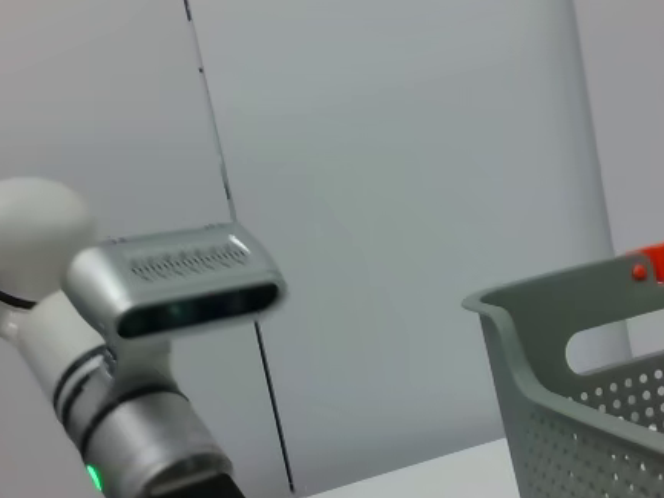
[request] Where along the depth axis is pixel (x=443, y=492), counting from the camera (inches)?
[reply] The depth is 30.0 in.
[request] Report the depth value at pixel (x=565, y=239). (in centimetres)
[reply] Around 92.9 cm.
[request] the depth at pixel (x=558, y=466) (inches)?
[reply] Approximately 17.3 in.
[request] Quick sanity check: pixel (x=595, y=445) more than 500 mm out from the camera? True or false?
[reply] False.
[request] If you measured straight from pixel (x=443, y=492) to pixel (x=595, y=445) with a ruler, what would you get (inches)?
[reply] Around 15.1 in.
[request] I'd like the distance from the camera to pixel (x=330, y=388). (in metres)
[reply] Around 0.894 m.
